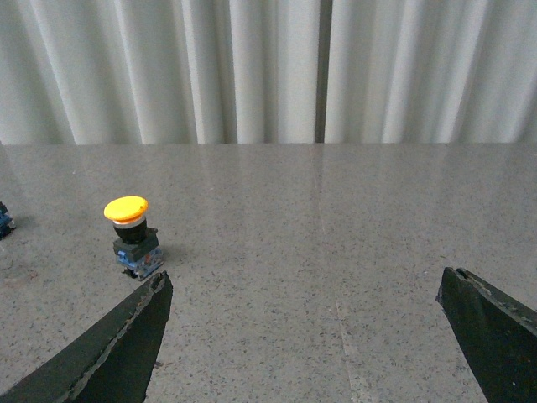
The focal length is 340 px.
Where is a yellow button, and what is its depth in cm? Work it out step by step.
Location: (127, 209)
Edges: (105, 209), (147, 209)
Apparent size = 147 - 105 = 42 px
Physical size ~ 3.8 cm
Depth = focal length * physical size / apparent size = 340 * 3.8 / 42 = 30.8 cm
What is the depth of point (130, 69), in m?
0.613
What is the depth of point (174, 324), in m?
0.285
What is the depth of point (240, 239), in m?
0.388
